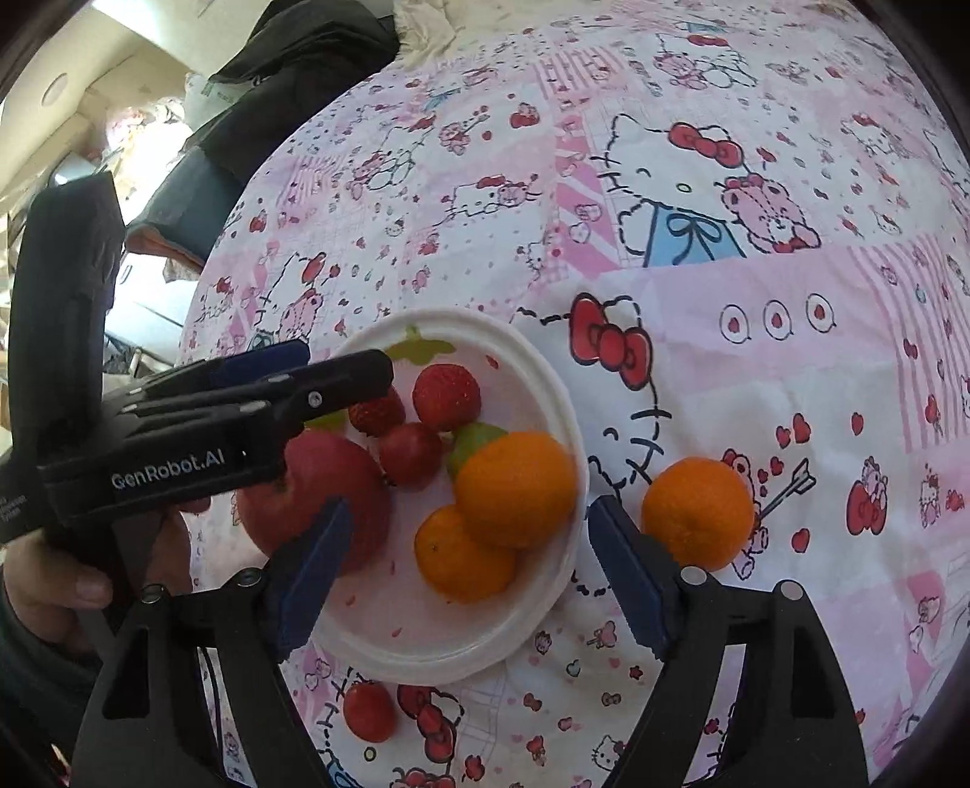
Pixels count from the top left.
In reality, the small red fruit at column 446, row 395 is 3.3 cm wide.
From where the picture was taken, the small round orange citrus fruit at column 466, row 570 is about 13.5 cm away.
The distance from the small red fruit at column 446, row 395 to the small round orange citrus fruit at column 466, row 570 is 8.1 cm.
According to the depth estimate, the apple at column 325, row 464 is 16.6 cm from the camera.
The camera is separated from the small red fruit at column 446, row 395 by 17.6 cm.
